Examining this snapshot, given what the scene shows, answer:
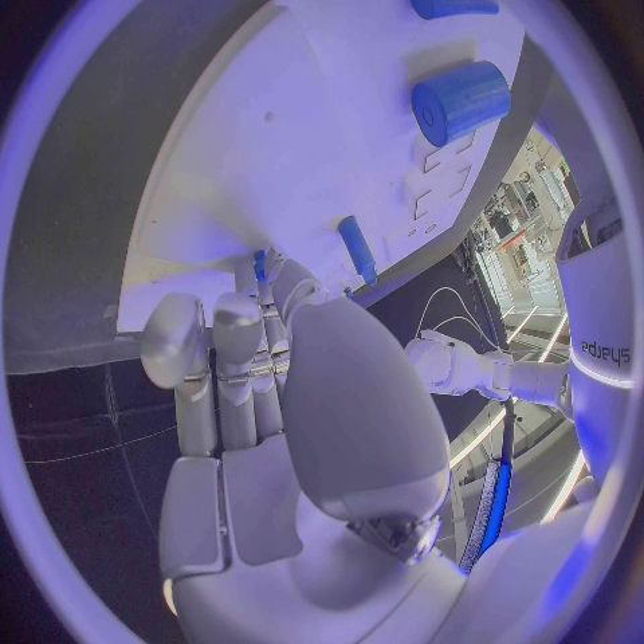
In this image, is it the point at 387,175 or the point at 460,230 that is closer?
the point at 387,175

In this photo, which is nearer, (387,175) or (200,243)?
(200,243)

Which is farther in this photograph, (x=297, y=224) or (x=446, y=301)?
(x=446, y=301)

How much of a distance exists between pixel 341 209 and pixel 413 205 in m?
0.07

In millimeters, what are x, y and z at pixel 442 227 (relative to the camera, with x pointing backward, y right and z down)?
(-279, 244, -146)

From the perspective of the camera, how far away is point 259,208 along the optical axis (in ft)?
0.34

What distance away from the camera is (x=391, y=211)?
0.567ft

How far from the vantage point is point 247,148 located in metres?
0.07

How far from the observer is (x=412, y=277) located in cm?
65.2

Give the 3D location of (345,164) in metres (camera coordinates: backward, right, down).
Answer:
(-0.103, 0.020, -0.085)

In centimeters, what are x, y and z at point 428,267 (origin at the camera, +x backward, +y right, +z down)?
(-63.4, 45.7, -17.5)

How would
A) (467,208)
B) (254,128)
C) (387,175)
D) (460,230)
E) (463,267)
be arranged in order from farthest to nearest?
(463,267), (460,230), (467,208), (387,175), (254,128)

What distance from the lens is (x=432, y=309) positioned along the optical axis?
26.02 inches

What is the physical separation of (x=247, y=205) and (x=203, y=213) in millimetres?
27

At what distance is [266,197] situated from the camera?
0.10 metres

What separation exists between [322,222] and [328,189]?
0.03 meters

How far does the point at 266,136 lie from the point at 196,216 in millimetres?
54

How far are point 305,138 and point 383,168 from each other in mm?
72

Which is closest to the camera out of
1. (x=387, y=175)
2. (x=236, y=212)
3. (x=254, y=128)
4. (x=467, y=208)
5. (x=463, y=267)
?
(x=254, y=128)

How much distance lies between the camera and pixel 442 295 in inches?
25.67

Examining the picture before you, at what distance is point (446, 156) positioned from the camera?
0.10 metres

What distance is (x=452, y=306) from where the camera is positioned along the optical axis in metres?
0.63

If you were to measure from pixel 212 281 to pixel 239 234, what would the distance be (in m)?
0.05
